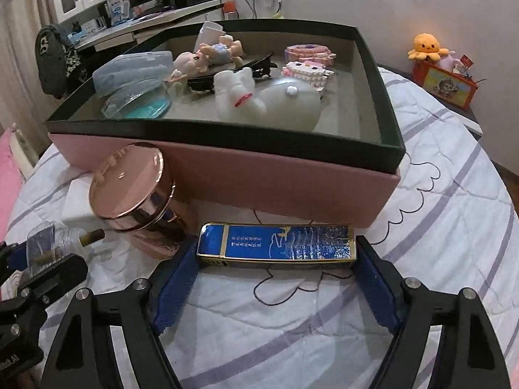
how wide the flat blue box @ (x=279, y=242) is? (in centimeters)
=> 1.9
Distance of the flat blue box @ (x=279, y=242) from the lens? (in centimeters)
=> 10.4
Estimate depth: the orange plush. (in centimeters)
=> 69.9
How far apart are the orange plush @ (x=427, y=46) and the flat blue box @ (x=279, y=242) in real space, point to point? (in centimeters)
=> 112.7
